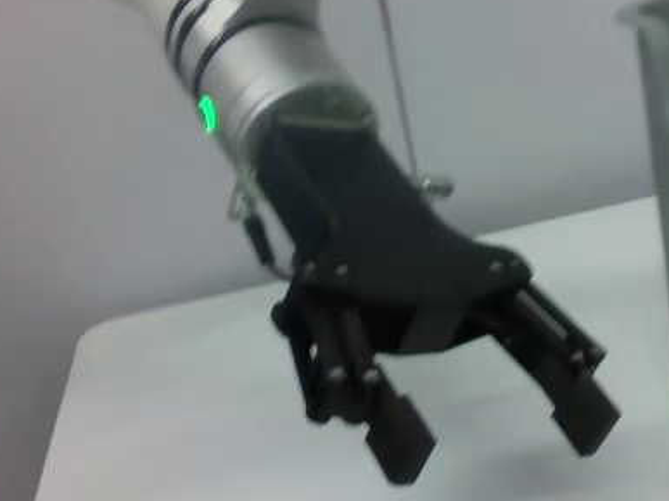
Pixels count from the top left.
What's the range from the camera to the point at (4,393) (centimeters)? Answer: 82.7 cm from the camera.
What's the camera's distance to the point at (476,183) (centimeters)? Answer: The point at (476,183) sits about 85.6 cm away.
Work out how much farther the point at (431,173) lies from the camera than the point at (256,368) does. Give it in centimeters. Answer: by 18.0 cm
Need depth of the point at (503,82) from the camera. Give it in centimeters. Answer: The camera is 83.3 cm from the point at (503,82).
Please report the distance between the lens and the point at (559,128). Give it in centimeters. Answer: Roughly 85.0 cm.
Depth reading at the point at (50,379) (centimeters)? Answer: Close to 83.0 cm.
